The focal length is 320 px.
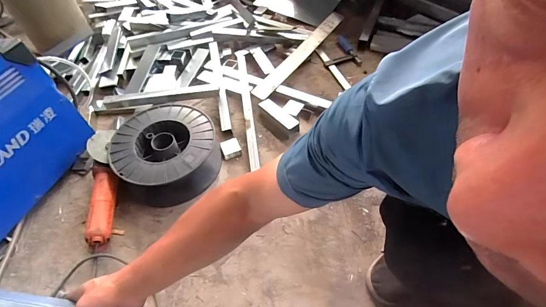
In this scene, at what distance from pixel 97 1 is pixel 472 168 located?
175.1 cm

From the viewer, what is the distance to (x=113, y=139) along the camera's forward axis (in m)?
0.83

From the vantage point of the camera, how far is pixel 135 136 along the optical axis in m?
0.83

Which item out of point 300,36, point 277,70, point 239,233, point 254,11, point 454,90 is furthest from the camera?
point 254,11

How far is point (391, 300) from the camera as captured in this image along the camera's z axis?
0.62 metres

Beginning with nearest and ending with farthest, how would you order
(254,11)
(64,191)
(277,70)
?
(64,191) → (277,70) → (254,11)

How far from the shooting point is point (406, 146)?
0.24 meters

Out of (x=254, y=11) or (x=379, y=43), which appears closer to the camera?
(x=379, y=43)

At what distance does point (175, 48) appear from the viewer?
1185 millimetres

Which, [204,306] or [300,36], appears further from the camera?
[300,36]

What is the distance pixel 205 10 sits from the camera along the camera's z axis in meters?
1.36

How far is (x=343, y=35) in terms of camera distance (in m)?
1.24

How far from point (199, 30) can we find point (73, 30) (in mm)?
538

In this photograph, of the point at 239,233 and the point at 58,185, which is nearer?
the point at 239,233

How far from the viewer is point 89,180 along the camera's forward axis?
89.1cm

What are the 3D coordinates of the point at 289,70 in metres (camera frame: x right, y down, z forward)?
(0.058, -0.287, 1.106)

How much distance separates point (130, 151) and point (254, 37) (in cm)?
65.9

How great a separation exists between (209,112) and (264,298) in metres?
0.61

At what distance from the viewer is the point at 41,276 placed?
72.3 centimetres

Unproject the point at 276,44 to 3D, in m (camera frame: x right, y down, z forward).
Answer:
(0.013, -0.412, 1.197)

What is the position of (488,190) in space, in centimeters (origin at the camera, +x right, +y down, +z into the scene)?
(5.0, 0.9, 7.4)

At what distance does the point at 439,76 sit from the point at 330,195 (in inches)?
6.93

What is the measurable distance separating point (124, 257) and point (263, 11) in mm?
1117
